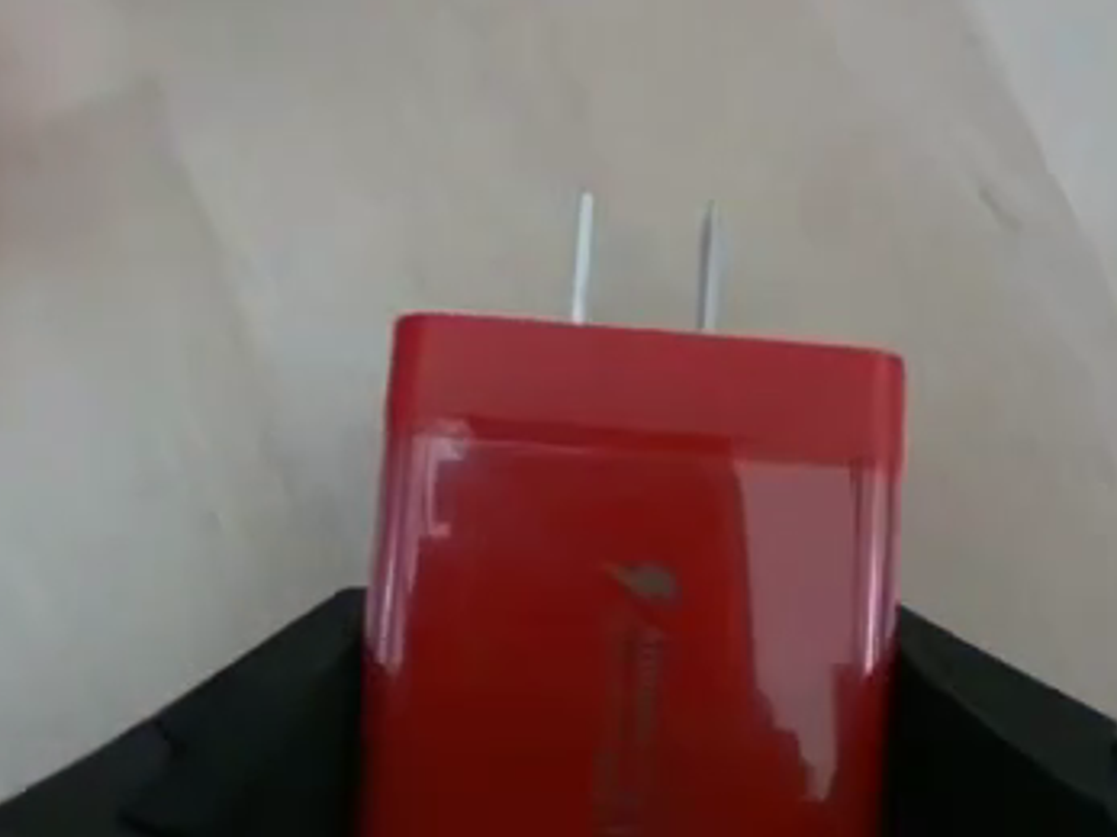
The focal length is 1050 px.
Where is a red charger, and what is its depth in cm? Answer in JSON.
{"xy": [635, 593], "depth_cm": 8.5}
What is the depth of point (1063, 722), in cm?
7.5
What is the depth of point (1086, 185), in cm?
11.4
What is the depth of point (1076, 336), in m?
0.111
